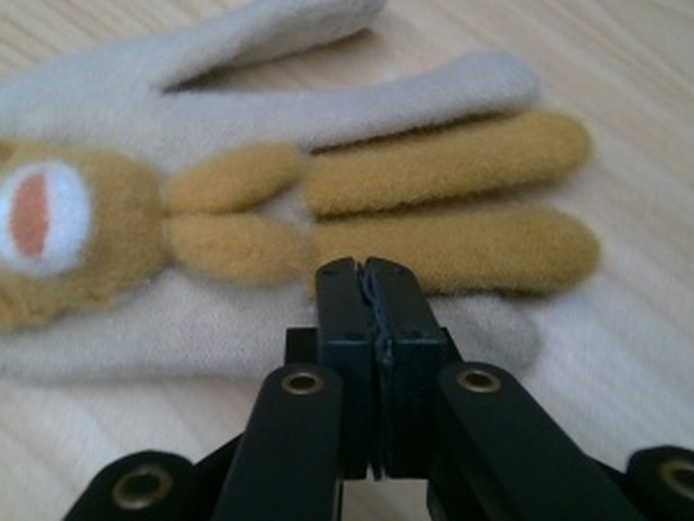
Weighing the spot at column 363, row 17 against the spot at column 506, row 254 for camera distance, the nearer is the spot at column 506, row 254.
The camera is separated from the spot at column 17, row 397 by 11.3 cm.
Between the spot at column 439, row 300 and the spot at column 508, row 155, the object deeper in the scene is the spot at column 508, row 155.
Looking through the camera, the spot at column 125, row 236 is about 10.6 cm away.
